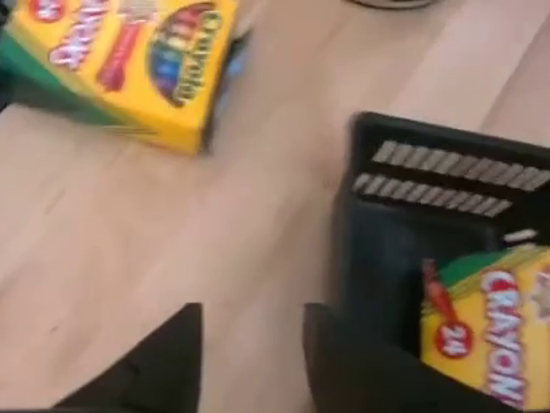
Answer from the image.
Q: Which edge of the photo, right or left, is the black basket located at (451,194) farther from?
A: Left.
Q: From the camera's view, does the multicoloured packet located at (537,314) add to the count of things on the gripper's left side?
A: No.
